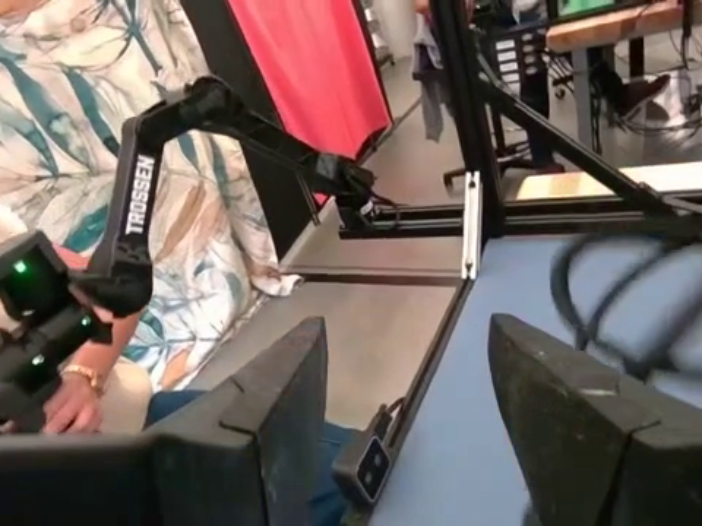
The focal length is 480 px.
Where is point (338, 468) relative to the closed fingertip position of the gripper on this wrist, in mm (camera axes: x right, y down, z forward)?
(-23, 155, 292)

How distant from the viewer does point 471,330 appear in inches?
22.66

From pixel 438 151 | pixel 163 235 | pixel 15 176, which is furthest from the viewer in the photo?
pixel 438 151

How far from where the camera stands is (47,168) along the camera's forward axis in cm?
152.8

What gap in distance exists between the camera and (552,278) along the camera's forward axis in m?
0.60

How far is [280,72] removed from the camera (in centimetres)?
272.9

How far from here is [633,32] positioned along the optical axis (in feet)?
5.17

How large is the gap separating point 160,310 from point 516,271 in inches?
62.19

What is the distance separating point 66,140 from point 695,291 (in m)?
1.74

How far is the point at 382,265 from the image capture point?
234.4 centimetres

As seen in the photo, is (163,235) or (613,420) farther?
(163,235)

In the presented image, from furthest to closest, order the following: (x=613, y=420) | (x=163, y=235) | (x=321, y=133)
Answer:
(x=321, y=133)
(x=163, y=235)
(x=613, y=420)

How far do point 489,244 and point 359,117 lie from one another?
2914mm

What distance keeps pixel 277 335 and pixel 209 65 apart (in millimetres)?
1276

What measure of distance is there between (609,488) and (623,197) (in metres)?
0.66

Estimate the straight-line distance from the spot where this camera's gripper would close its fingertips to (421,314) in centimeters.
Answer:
183.1

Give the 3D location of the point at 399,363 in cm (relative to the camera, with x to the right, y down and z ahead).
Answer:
(17.8, 36.2, 171.9)

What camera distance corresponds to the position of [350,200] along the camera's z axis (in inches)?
33.21

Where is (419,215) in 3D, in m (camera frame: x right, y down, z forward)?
(0.119, -0.083, 0.831)

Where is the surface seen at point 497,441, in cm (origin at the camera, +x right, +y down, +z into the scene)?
(13.7, 16.6, 43.7)

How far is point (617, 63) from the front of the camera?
238.6 cm

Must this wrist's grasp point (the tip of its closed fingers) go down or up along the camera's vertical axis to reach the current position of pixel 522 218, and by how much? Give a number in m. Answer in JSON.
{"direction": "up", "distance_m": 0.086}

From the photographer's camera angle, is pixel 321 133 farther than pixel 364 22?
No

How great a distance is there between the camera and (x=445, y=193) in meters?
2.77

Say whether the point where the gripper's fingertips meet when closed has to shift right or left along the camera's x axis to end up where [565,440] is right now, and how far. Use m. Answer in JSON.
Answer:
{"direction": "right", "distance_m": 0.020}

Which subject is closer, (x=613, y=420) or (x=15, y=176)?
(x=613, y=420)

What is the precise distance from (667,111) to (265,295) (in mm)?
2203
